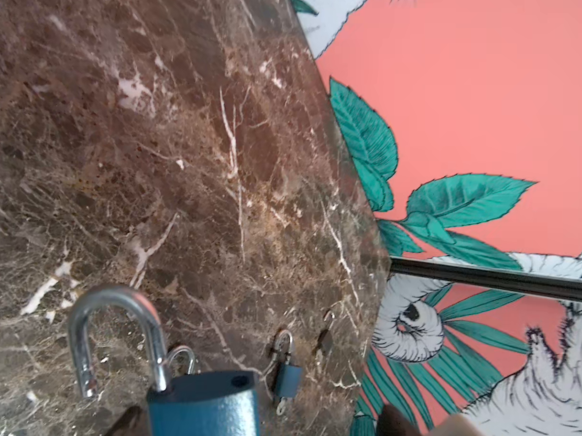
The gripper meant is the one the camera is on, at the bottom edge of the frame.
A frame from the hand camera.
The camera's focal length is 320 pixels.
**Operator question: is the blue padlock at (205, 429) to the gripper's left in this view?
[A] Yes
[B] No**
[A] Yes

**camera image wise should i go up or down to be aiming at the blue padlock at (205, 429)
[A] up
[B] down**
[B] down

**In gripper-forward terms, how far away is the blue padlock at (205, 429) from the tips?**
0.008 meters

